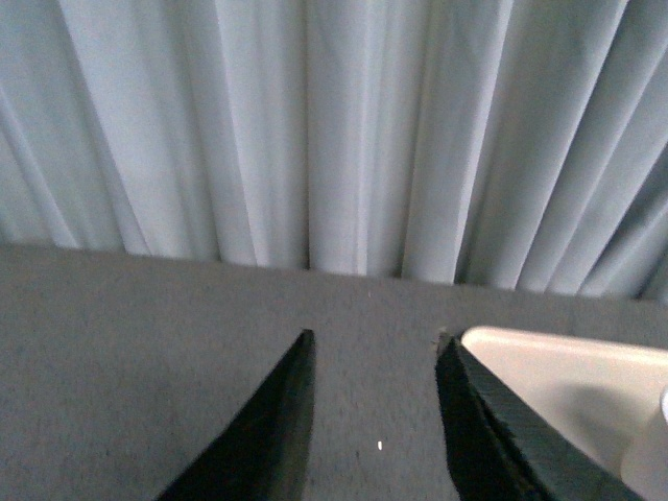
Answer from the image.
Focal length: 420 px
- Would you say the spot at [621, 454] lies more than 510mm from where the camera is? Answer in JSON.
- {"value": false}
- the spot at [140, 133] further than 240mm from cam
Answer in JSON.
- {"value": true}
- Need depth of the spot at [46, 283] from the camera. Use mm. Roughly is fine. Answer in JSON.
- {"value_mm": 536}
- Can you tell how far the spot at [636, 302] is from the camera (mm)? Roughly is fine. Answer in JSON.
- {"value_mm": 532}
